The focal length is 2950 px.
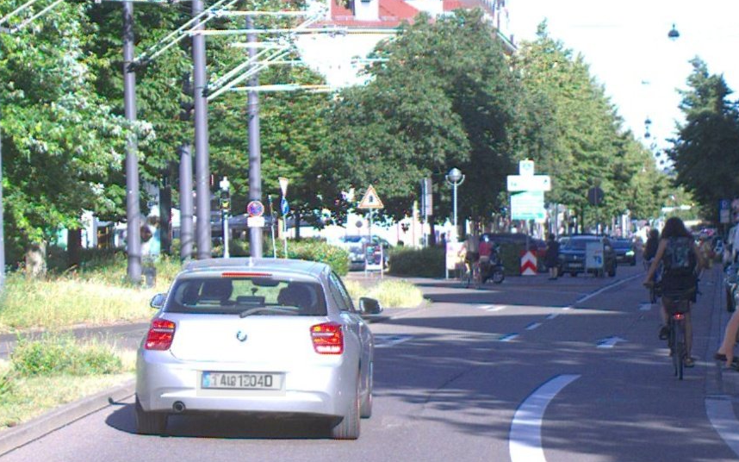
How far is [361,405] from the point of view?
22.3 meters

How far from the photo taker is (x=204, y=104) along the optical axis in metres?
66.5

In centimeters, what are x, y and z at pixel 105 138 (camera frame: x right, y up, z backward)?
(-486, 169, -5436)

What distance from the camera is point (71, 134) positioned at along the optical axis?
54.8 metres

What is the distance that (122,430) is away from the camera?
23.8 meters

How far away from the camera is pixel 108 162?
58.1 metres

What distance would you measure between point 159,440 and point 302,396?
55.5 inches

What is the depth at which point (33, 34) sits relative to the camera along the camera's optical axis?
178ft

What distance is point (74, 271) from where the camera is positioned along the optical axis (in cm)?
6177

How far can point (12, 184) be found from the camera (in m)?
52.1

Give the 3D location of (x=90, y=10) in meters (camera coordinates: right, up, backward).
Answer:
(-5.27, 4.13, -55.72)

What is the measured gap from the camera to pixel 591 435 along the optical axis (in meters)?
24.2

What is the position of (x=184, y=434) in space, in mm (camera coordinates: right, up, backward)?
(-1443, -1580, -22978)
